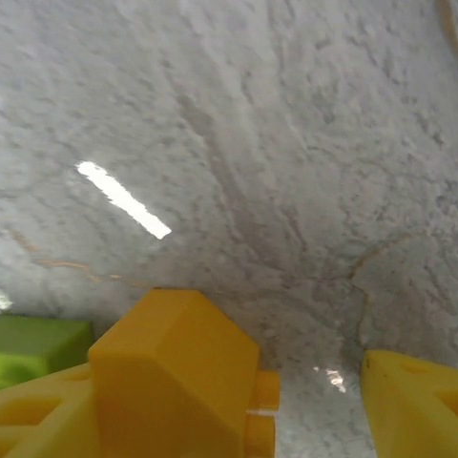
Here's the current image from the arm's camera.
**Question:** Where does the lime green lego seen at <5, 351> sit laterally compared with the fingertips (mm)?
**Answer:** 59 mm left

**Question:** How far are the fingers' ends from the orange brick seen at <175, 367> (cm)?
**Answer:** 2.7 cm

